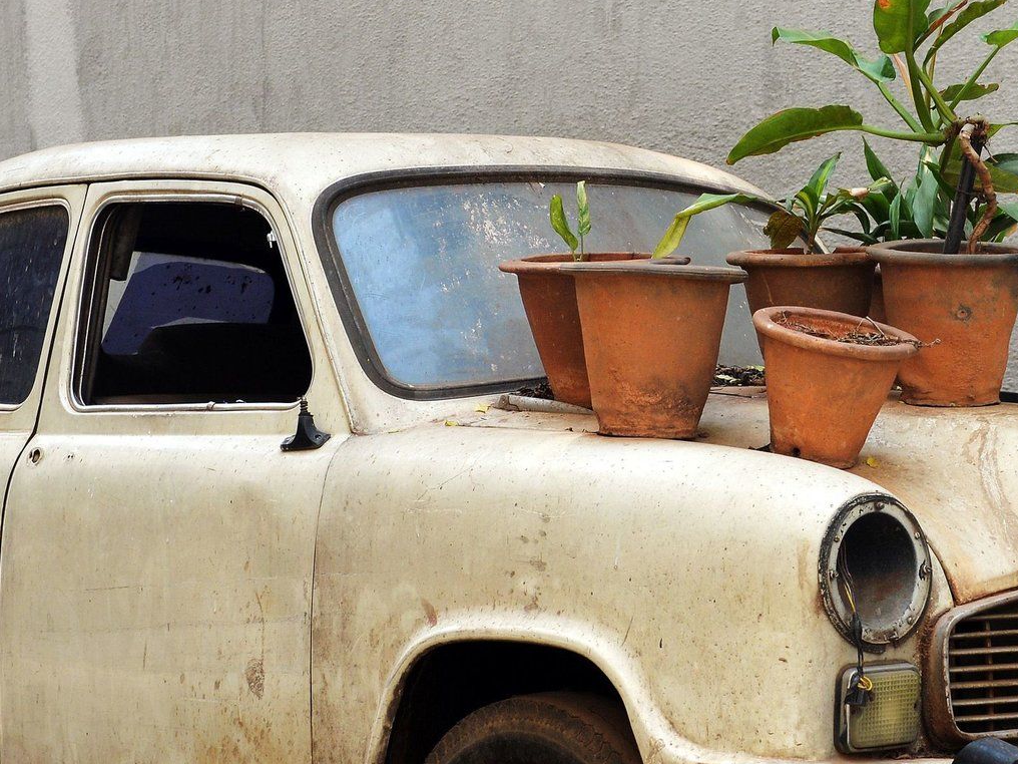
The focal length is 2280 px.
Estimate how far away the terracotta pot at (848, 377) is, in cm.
394.1
